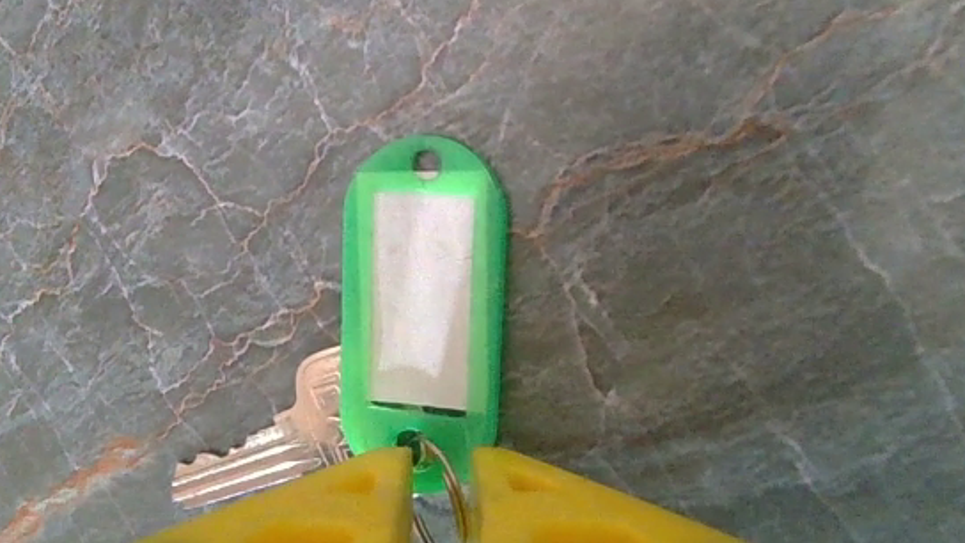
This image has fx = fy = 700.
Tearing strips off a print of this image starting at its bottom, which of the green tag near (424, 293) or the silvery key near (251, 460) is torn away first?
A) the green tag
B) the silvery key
B

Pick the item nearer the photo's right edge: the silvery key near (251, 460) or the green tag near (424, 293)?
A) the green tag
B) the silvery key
A

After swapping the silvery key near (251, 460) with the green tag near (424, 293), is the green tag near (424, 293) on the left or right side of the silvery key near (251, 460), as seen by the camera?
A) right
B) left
B

